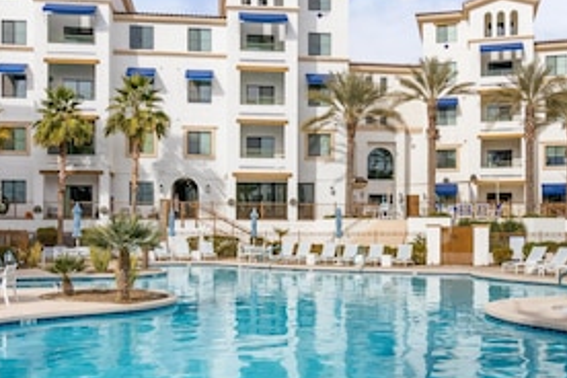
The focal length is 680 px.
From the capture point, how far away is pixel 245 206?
1660 inches

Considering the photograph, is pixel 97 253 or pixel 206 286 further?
pixel 206 286

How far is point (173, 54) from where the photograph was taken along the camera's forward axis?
1724 inches

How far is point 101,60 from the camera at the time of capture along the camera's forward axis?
41.5m

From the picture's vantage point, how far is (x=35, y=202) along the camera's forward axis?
4039 centimetres

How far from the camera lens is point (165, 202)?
39463 millimetres

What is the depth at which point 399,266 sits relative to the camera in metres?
29.4

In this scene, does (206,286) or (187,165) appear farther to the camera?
(187,165)

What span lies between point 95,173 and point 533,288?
2846 cm

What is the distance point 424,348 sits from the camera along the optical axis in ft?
36.6

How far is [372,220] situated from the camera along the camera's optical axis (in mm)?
38204

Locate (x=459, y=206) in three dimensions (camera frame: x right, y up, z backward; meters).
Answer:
(10.61, -1.13, -41.09)

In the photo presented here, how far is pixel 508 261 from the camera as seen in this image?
27722 mm

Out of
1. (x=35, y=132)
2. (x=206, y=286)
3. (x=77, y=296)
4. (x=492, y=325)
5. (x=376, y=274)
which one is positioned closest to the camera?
(x=492, y=325)

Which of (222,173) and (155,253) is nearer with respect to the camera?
(155,253)

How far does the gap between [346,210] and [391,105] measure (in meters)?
7.16

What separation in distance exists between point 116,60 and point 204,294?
27279 mm

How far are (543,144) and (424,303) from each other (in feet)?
104

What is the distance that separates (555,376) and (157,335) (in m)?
6.95

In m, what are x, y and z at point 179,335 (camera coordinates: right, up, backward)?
(-1.93, -2.75, -12.49)

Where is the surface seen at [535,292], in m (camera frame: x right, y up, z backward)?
(7.38, -3.07, -19.73)

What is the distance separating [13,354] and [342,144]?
1419 inches

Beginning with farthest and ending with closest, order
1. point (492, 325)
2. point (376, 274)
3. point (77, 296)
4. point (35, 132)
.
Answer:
1. point (35, 132)
2. point (376, 274)
3. point (77, 296)
4. point (492, 325)
